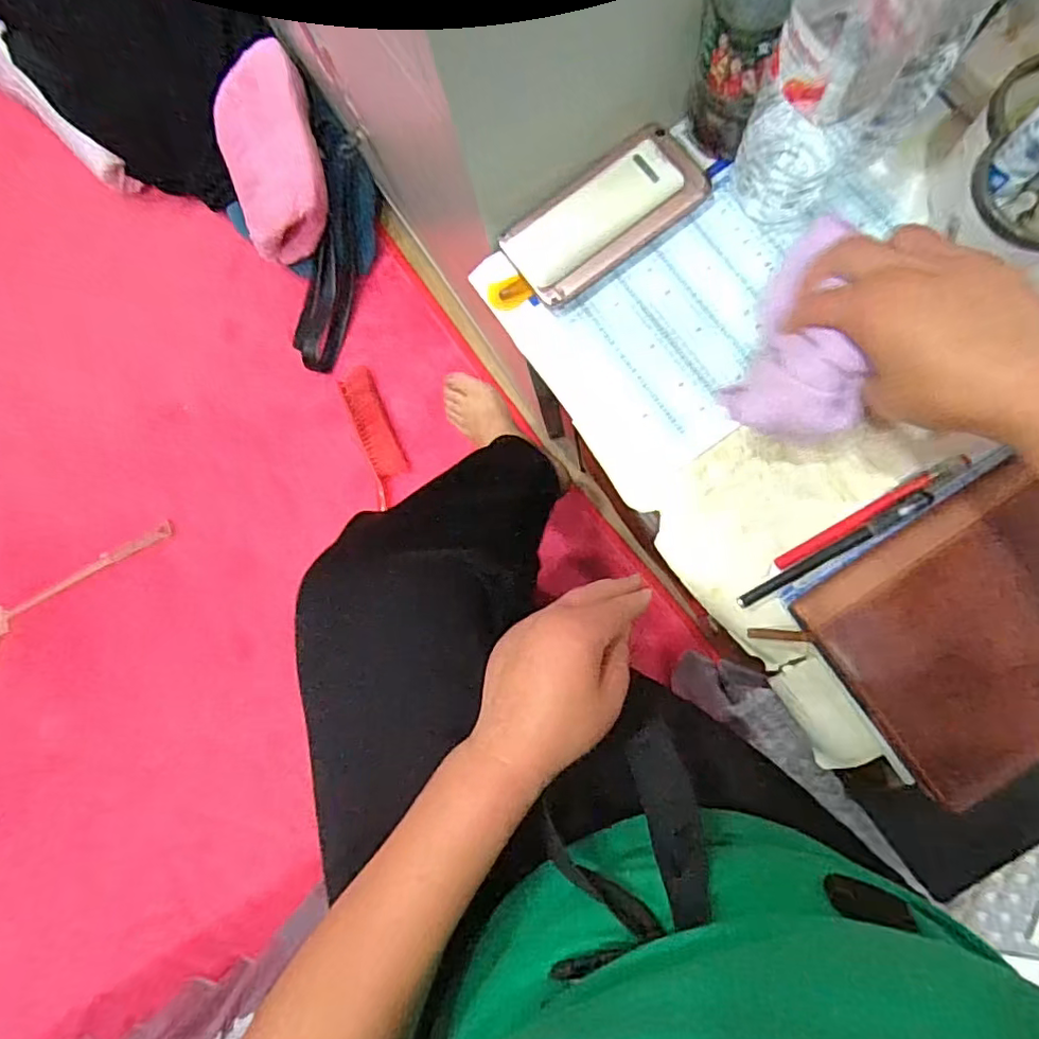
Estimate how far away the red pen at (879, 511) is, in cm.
42.0
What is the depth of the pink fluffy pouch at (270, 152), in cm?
101.4
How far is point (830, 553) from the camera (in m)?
0.410
